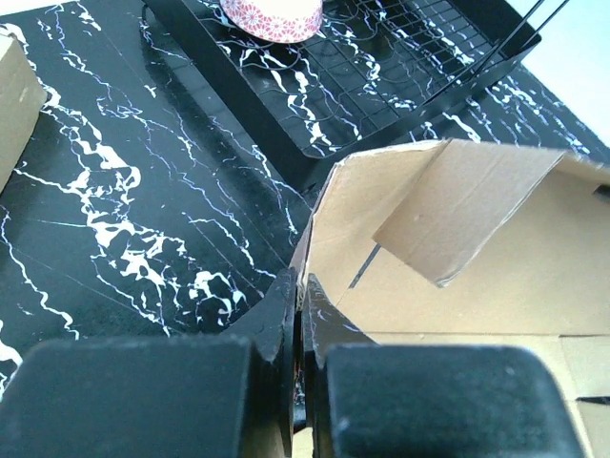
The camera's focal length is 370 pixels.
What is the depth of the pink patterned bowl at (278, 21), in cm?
40.8
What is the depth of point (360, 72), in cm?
44.9
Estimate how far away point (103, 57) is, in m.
0.35
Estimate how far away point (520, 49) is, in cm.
44.4
